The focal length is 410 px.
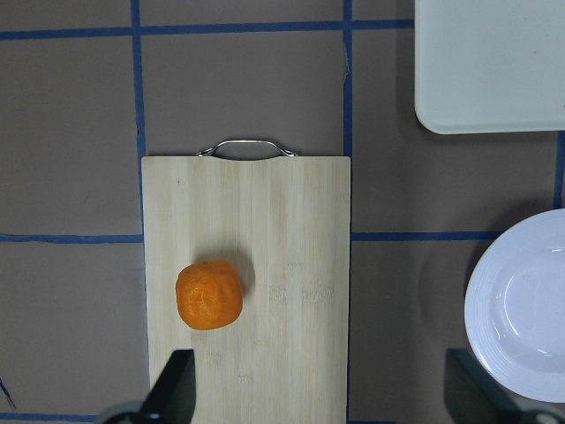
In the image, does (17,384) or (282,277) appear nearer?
(282,277)

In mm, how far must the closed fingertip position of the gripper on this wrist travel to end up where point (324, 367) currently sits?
361

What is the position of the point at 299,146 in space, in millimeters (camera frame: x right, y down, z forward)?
(17, -79, 477)

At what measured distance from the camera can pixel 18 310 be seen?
519mm

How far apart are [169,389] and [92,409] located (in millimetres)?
507

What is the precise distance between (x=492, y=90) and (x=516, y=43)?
56 mm

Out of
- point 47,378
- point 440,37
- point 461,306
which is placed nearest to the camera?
point 440,37

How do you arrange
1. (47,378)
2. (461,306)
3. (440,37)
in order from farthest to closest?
(47,378) → (461,306) → (440,37)

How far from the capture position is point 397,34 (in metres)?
0.458

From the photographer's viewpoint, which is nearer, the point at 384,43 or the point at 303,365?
the point at 384,43

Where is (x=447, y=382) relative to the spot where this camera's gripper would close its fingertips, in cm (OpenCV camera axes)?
(4.5, 0.2, -1.6)

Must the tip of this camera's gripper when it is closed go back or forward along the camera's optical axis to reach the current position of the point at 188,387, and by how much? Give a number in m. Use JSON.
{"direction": "back", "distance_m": 0.021}

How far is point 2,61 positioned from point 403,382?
619mm

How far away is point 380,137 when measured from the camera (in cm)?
47.1

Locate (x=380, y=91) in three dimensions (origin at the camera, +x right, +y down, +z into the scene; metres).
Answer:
(0.108, -0.139, 0.466)

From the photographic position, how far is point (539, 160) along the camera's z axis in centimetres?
46.4

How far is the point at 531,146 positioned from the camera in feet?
1.517

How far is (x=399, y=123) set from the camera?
46.8 cm

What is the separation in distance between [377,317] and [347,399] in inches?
4.38

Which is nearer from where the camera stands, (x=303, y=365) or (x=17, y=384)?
(x=303, y=365)

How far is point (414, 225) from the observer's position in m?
0.480

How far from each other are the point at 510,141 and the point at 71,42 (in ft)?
1.702

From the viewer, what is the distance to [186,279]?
0.429 m

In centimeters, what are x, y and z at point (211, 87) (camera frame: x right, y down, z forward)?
(-8.5, -14.7, 47.5)

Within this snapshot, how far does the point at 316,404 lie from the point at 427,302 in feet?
0.601

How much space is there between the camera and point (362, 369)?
50.4 centimetres

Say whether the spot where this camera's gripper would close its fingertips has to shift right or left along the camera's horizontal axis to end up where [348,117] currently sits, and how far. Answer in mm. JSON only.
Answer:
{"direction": "right", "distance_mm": 60}
